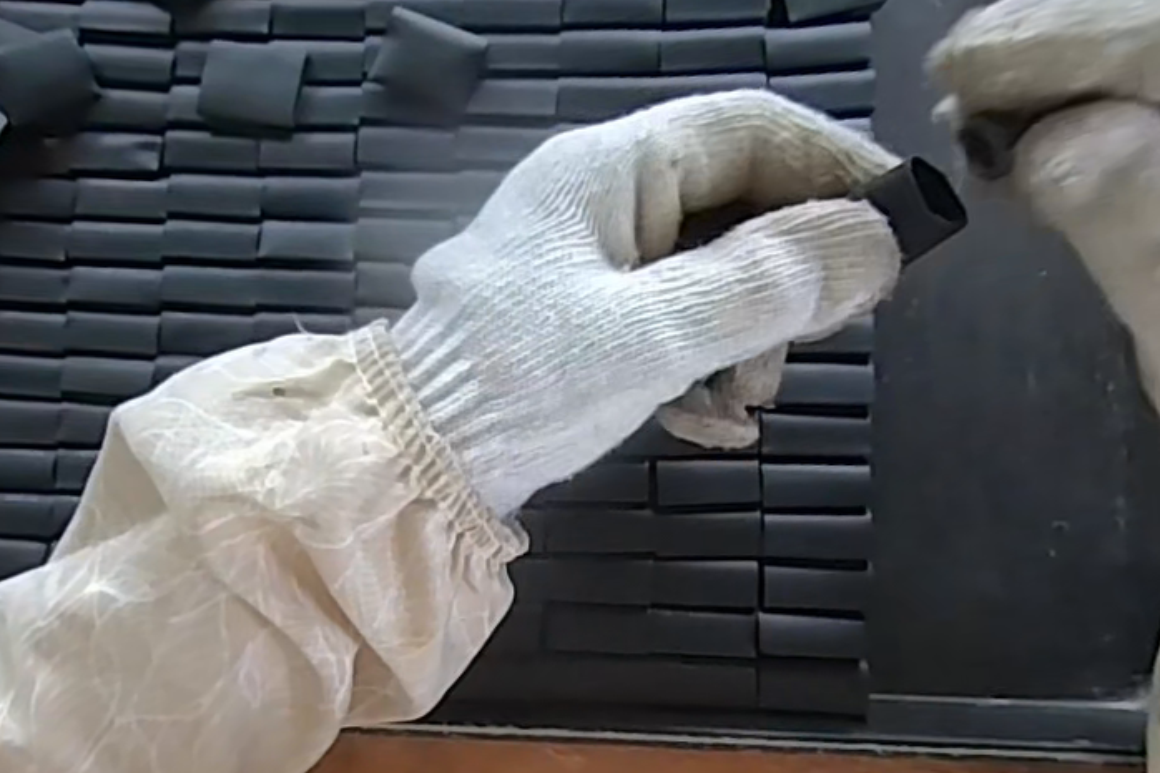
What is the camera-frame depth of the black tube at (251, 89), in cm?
31.0
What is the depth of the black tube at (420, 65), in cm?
30.3
